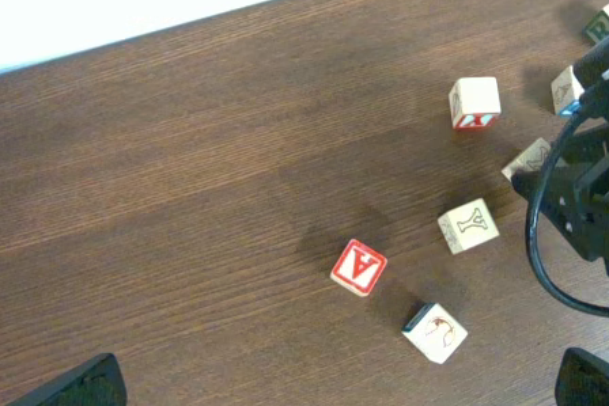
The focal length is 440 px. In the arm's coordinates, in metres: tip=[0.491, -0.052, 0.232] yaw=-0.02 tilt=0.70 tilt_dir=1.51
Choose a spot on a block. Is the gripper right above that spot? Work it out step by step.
Block: pixel (434, 331)
Where the gripper would land: (328, 343)
Offset right in the picture ≈ 0.072 m
Offset up in the picture ≈ 0.009 m
Picture right, in the arm's axes = (cos(yaw), sin(yaw)) = (cos(-0.02), sin(-0.02)) = (1.000, -0.020)
Picture up, in the arm's axes = (-sin(yaw), cos(yaw)) = (0.020, 1.000)
Move = offset right × picture right + offset up × picture up = 0.072 × (1.000, -0.020) + 0.009 × (0.020, 1.000) = (0.072, 0.008) m
Goal = tip + move = (0.491, -0.052) + (0.072, 0.008) = (0.563, -0.044) m
Distance to move = √(0.072² + 0.008²) = 0.072 m
Lined up (within 0.02 m)? 0.072 ≥ 0.02, so no
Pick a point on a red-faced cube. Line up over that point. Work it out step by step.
Red-faced cube: pixel (473, 97)
Where the gripper would land: (328, 343)
Offset right in the picture ≈ 0.109 m
Offset up in the picture ≈ 0.189 m
Picture right, in the arm's axes = (cos(yaw), sin(yaw)) = (cos(-0.02), sin(-0.02)) = (1.000, -0.020)
Picture up, in the arm's axes = (-sin(yaw), cos(yaw)) = (0.020, 1.000)
Move = offset right × picture right + offset up × picture up = 0.109 × (1.000, -0.020) + 0.189 × (0.020, 1.000) = (0.113, 0.187) m
Goal = tip + move = (0.491, -0.052) + (0.113, 0.187) = (0.604, 0.135) m
Distance to move = √(0.113² + 0.187²) = 0.218 m
Already lined up (within 0.02 m)? 0.218 ≥ 0.02, so no
